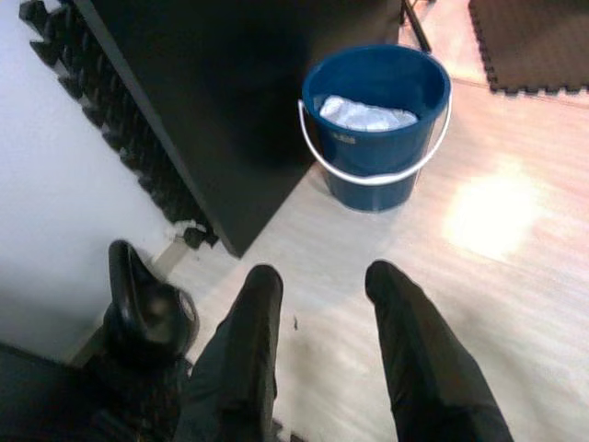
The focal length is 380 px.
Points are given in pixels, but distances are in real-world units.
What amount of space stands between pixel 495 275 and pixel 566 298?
129mm

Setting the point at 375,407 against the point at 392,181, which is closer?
the point at 375,407

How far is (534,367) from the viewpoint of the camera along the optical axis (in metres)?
0.663

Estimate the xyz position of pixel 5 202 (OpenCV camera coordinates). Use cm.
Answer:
(-41.7, -2.4, 52.5)

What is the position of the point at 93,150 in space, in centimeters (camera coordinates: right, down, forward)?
(-33.7, -11.2, 60.7)

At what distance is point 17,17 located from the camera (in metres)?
0.452

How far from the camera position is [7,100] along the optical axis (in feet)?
1.561

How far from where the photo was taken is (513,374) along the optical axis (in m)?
0.661

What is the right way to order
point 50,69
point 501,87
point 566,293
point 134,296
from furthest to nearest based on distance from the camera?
point 501,87
point 566,293
point 134,296
point 50,69

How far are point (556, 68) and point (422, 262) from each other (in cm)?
76.9

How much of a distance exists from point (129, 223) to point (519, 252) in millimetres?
804

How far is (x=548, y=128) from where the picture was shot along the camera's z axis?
3.171 ft

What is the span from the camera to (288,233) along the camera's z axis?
0.889 meters

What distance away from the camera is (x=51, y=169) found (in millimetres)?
560

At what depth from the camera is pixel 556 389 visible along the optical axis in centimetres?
63.9

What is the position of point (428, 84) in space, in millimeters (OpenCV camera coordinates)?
(273, -285, 791)

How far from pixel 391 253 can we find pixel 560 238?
1.165 feet

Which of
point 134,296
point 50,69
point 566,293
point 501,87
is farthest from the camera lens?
point 501,87

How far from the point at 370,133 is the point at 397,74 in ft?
0.872

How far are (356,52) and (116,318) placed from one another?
704 mm

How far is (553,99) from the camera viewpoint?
1024 millimetres

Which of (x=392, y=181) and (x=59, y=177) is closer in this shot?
(x=59, y=177)
